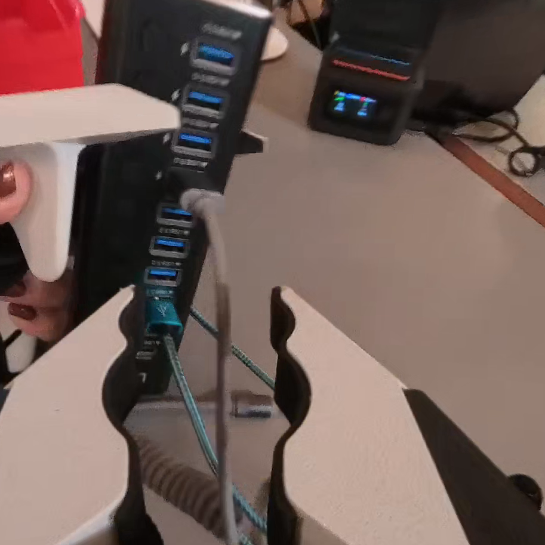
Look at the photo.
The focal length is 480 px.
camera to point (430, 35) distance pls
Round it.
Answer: About 40 centimeters
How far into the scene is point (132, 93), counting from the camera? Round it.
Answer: About 14 centimeters
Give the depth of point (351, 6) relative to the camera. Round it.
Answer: About 40 centimeters
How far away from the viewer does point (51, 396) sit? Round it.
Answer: About 9 centimeters
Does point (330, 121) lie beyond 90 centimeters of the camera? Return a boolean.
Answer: False
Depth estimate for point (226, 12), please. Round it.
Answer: About 15 centimeters
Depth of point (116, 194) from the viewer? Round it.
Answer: About 17 centimeters
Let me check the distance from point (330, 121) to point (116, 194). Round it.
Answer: About 28 centimeters
